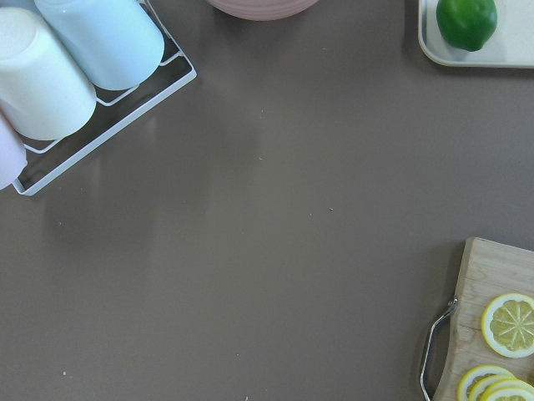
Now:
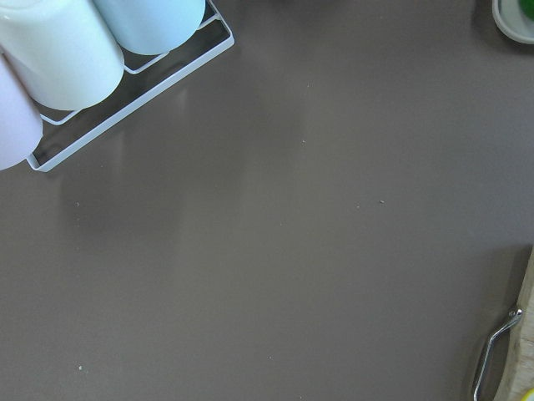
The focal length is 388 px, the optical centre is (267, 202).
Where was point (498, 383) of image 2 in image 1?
[443, 367]
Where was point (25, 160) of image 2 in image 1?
[11, 185]
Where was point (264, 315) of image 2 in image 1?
[231, 316]
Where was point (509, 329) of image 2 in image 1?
[448, 317]
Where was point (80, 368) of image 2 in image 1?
[64, 373]
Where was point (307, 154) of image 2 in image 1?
[264, 170]
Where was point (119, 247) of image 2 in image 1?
[98, 261]
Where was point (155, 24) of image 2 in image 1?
[120, 65]
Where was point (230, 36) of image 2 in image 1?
[192, 69]
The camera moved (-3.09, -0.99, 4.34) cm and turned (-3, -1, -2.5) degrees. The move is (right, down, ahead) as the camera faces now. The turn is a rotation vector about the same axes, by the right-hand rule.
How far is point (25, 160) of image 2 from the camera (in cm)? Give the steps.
Match in image 1: (11, 185)
Lens distortion: small
Without the rotation = (11, 185) rotated by (3, 1, 2.5) degrees = (21, 154)
Parallax in y = 154 - 160 = -6 px, too small to triangulate
Depth by eye ≈ 37.4 cm
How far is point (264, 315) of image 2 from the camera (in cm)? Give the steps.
Match in image 1: (231, 316)
Lens distortion: small
Without the rotation = (231, 316) rotated by (3, 1, 2.5) degrees = (234, 293)
Parallax in x = 234 - 264 = -30 px
Pixels from centre = 234 - 267 = -33 px
Depth = (focal length · move right - pixels from centre · move ahead) / parallax = (388 · (-3.09) - (-33) · 4.34) / (-30) = (-1198.92 - (-143.22)) / (-30) = -1055.7 / (-30) = 35.2 cm
